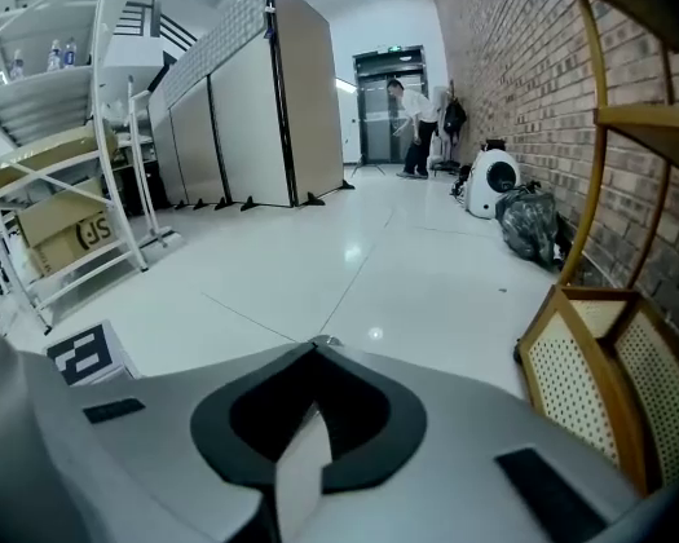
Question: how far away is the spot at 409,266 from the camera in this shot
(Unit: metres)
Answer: Its depth is about 0.649 m.

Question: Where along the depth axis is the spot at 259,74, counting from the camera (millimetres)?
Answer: It's about 834 mm away.

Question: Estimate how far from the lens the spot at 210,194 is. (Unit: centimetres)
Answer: Approximately 170.0 cm.

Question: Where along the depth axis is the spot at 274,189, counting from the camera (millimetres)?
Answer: Somewhere near 1291 mm.

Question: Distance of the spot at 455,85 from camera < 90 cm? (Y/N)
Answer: N

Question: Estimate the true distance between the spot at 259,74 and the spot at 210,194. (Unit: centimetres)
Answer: 132.6 cm or so.

